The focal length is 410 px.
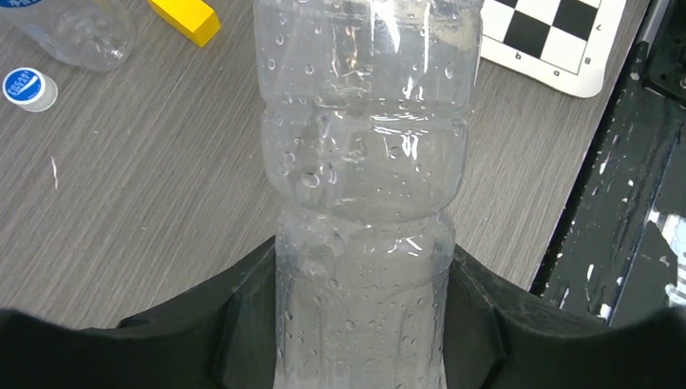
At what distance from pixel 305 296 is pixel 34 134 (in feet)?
1.05

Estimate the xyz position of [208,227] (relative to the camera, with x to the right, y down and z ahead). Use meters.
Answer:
(-0.103, 0.026, 0.322)

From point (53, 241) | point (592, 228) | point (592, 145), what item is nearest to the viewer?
point (53, 241)

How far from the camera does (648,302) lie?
327mm

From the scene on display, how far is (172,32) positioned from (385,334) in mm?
327

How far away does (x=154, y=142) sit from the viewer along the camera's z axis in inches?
12.98

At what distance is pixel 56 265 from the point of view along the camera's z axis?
1.025 feet

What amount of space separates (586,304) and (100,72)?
0.44 metres

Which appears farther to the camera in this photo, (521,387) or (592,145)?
(592,145)

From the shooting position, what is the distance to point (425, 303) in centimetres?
11.1

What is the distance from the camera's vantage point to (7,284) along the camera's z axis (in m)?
0.31

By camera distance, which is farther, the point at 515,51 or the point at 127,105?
the point at 515,51

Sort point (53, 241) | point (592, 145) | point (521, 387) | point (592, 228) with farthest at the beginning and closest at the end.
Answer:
point (592, 145) → point (592, 228) → point (53, 241) → point (521, 387)

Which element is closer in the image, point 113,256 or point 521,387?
point 521,387

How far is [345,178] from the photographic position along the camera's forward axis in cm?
9.9

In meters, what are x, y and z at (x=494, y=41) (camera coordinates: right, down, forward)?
(0.136, -0.137, 0.357)

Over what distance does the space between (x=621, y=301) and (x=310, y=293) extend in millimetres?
329

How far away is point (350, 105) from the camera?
0.09 meters

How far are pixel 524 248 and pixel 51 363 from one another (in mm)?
342

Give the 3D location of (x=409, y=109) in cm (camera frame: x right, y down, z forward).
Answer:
(1.5, -1.9, 9.3)

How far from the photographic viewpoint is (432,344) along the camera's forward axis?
0.11 metres

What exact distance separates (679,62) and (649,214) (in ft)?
0.47

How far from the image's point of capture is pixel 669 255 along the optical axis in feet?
1.10
